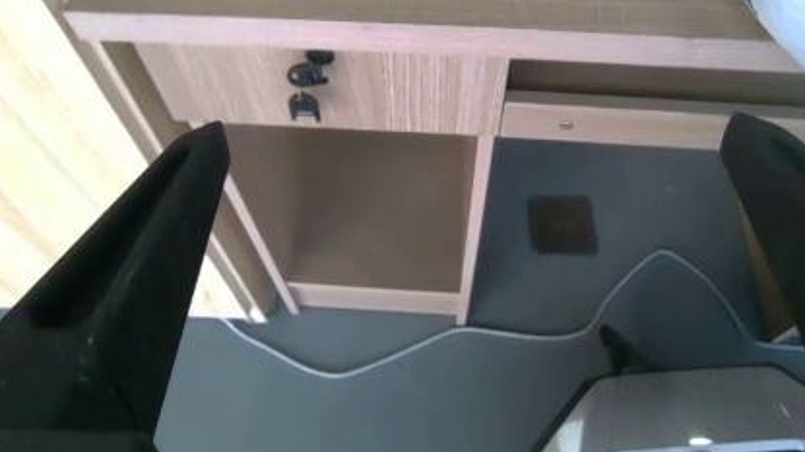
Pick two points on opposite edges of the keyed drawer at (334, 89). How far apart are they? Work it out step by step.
Actual size ≈ 28.2 cm
Opposite edges: (156, 82), (501, 97)
Size in the image = √((501 − 156)² + (97 − 82)²) = 345 px
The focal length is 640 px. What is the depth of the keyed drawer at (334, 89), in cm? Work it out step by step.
Distance from the camera = focal length × actual size ÷ size in the image = 640 × 28.2 ÷ 345 = 52.3 cm
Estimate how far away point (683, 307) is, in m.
1.047
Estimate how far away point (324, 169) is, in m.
1.057
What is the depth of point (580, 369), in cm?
101.1
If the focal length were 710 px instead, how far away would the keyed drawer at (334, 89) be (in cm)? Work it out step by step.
Distance from the camera = focal length × actual size ÷ size in the image = 710 × 28.2 ÷ 345 = 58.0 cm
